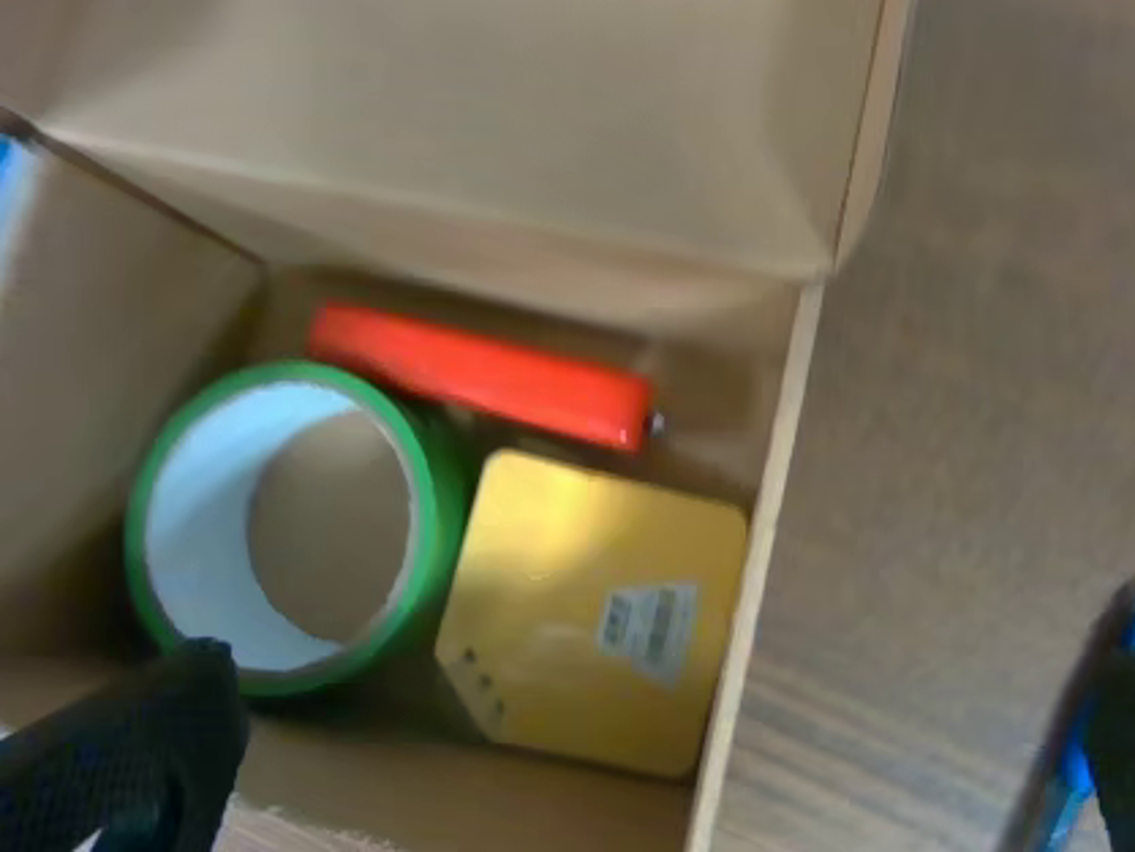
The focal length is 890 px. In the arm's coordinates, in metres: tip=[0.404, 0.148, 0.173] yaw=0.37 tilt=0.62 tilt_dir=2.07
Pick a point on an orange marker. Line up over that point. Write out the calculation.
Orange marker: pixel (575, 398)
Where the gripper would land: (718, 585)
Gap right in the image ≈ -0.041 m
Gap up in the image ≈ 0.054 m
Image right, in the arm's axes = (cos(yaw), sin(yaw)) = (cos(0.37), sin(0.37)) = (0.932, 0.362)
Image up, in the arm's axes = (-sin(yaw), cos(yaw)) = (-0.362, 0.932)
Move = gap right × image right + gap up × image up = -0.041 × (0.932, 0.362) + 0.054 × (-0.362, 0.932) = (-0.058, 0.035) m
Goal = tip + move = (0.404, 0.148) + (-0.058, 0.035) = (0.346, 0.183) m
Length of the move = √((-0.058)² + 0.035²) = 0.068 m
Lined up before moving (within 0.02 m)? 0.068 ≥ 0.02, so no
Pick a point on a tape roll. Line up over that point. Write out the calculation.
Tape roll: pixel (200, 594)
Where the gripper would land: (718, 585)
Gap right in the image ≈ -0.151 m
Gap up in the image ≈ -0.005 m
Image right, in the arm's axes = (cos(yaw), sin(yaw)) = (cos(0.37), sin(0.37)) = (0.932, 0.362)
Image up, in the arm's axes = (-sin(yaw), cos(yaw)) = (-0.362, 0.932)
Move = gap right × image right + gap up × image up = -0.151 × (0.932, 0.362) + (-0.005) × (-0.362, 0.932) = (-0.139, -0.059) m
Goal = tip + move = (0.404, 0.148) + (-0.139, -0.059) = (0.265, 0.089) m
Length of the move = √((-0.139)² + (-0.059)²) = 0.151 m
Lined up before moving (within 0.02 m)? 0.151 ≥ 0.02, so no
